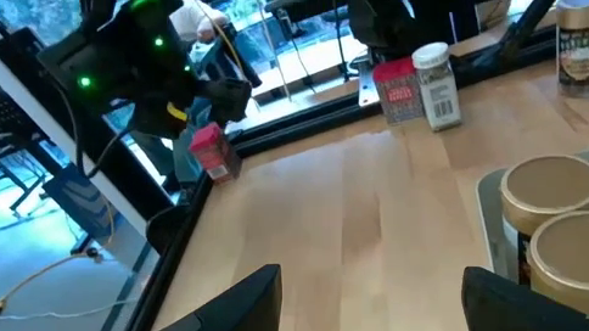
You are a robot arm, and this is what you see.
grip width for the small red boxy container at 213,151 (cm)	5.7
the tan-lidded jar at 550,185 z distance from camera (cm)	25.1
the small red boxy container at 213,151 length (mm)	94
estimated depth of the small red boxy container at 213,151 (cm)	63.5
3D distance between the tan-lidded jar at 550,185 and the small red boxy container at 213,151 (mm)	510
